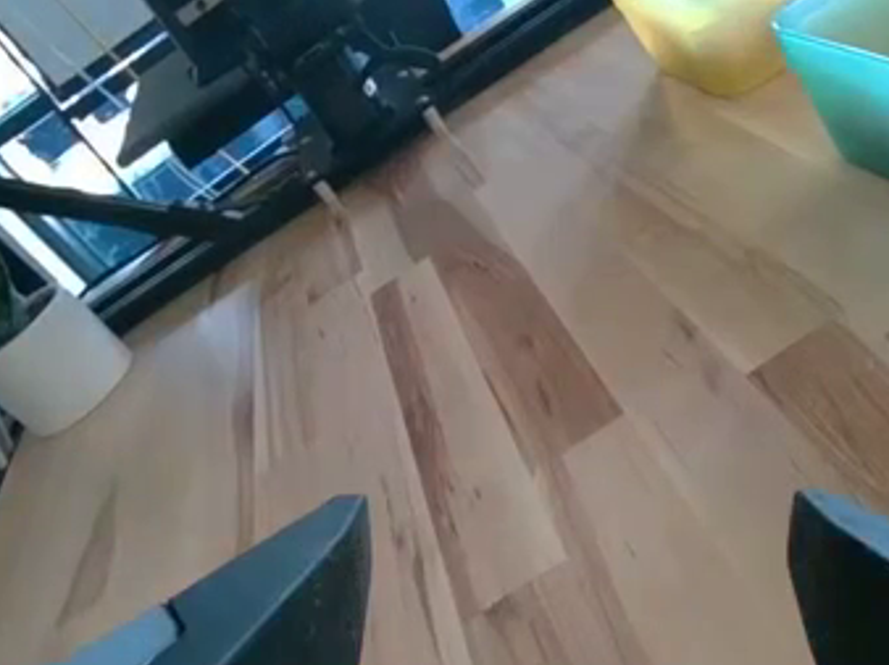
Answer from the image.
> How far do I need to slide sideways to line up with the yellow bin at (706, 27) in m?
right by 0.091
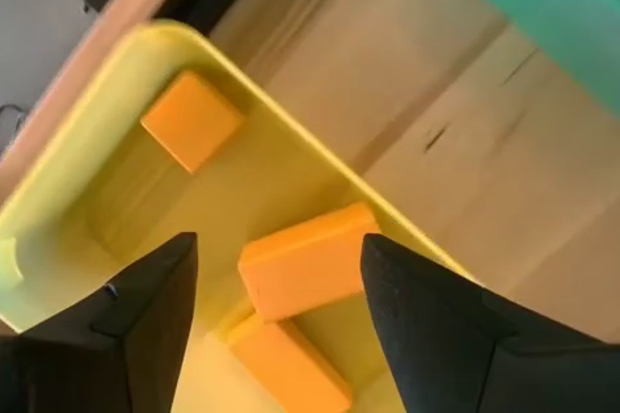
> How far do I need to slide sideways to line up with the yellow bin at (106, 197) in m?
left by 0.081
